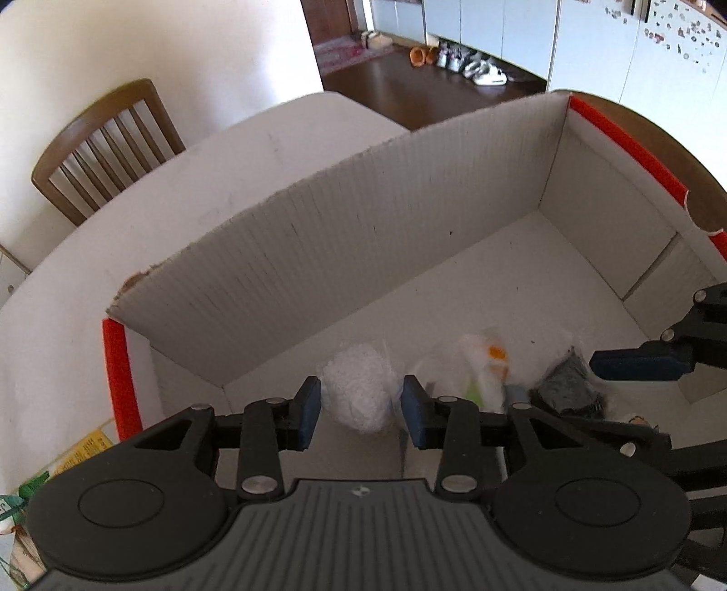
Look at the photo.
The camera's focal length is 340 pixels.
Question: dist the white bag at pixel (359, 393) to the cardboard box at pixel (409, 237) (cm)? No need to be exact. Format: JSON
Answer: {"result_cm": 9}

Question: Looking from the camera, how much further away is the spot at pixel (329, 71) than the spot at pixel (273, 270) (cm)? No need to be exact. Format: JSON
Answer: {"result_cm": 177}

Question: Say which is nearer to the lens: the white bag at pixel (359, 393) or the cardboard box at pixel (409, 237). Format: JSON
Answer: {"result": "white bag"}

